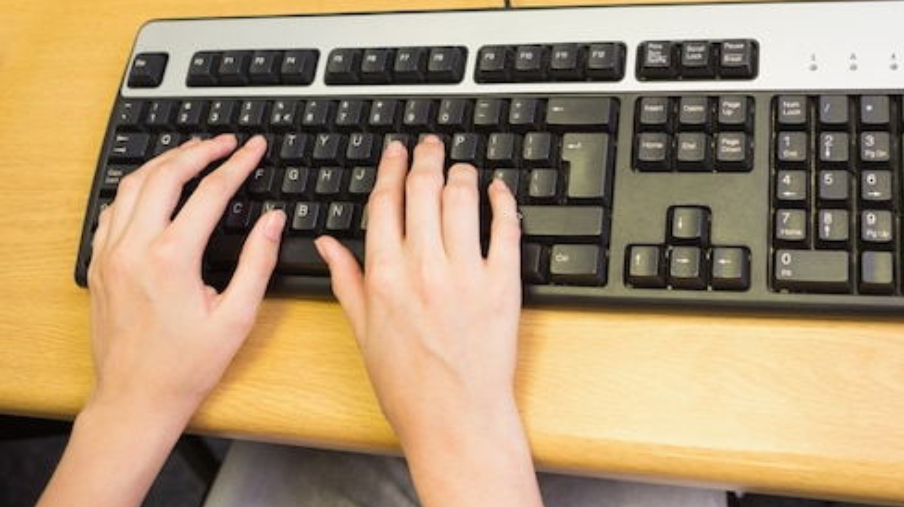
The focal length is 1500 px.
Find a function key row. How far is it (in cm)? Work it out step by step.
Location: (456, 61)
Endpoints: (134, 67), (756, 61)
Apparent span = √((756 - 134)² + (67 - 61)²) = 622 px
Actual span ≈ 35.1 cm
Depth = focal length · actual span / apparent span = 1500 · 35.1 / 622 = 84.6 cm
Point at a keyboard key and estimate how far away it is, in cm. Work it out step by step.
Location: (565, 222)
Endpoints: (523, 221), (606, 224)
Apparent span = √((606 - 523)² + (224 - 221)²) = 83 px
Actual span ≈ 4.4 cm
Depth = focal length · actual span / apparent span = 1500 · 4.4 / 83 = 79.5 cm
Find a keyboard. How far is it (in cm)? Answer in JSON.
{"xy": [595, 147], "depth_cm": 80.4}
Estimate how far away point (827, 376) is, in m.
0.745
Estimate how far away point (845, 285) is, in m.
0.748
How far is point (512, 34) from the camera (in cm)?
85.3
